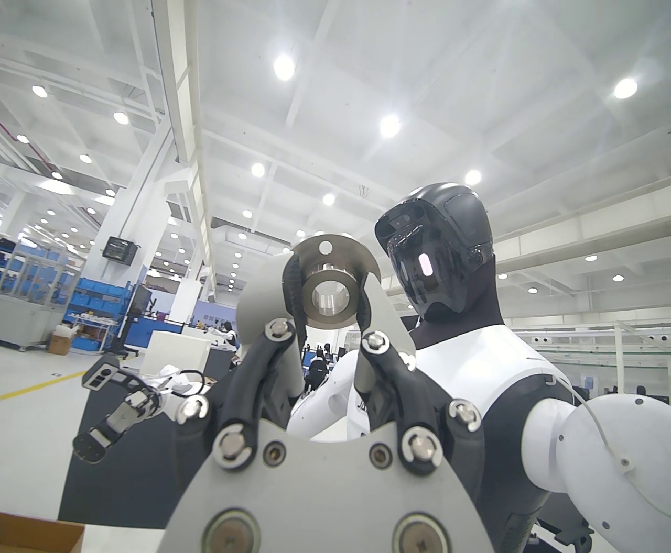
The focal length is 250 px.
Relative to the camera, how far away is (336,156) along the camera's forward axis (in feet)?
20.184

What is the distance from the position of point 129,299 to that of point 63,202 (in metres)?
3.396

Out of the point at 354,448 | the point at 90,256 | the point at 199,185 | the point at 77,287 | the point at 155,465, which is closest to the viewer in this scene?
the point at 354,448

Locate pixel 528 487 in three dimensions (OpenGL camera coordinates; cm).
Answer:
(21.3, -22.0, -24.2)

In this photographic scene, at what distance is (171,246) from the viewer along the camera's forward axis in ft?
24.956

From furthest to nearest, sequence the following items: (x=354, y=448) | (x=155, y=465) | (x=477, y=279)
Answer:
(x=155, y=465) > (x=477, y=279) > (x=354, y=448)

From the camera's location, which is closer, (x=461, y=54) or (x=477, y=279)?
(x=477, y=279)

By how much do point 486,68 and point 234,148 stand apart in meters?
5.623

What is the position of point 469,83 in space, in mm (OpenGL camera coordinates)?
(2625, 3632, -4381)

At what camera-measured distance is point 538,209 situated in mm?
6368

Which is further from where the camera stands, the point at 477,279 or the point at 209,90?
the point at 209,90

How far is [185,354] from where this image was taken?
1211mm

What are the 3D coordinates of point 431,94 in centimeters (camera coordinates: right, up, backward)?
(201.3, 359.6, -467.8)

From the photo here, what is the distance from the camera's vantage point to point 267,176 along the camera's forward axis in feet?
22.273

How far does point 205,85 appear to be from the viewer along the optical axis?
502.2 centimetres

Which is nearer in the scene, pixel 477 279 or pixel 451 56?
pixel 477 279

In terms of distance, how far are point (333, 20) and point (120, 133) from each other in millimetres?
5321

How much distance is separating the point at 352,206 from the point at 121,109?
588.8 cm

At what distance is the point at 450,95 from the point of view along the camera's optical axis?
462.2 cm

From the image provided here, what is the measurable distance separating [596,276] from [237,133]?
1047.8 cm

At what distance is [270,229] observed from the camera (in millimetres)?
8413

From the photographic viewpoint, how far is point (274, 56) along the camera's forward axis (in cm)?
449.3

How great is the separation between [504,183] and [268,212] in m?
6.581
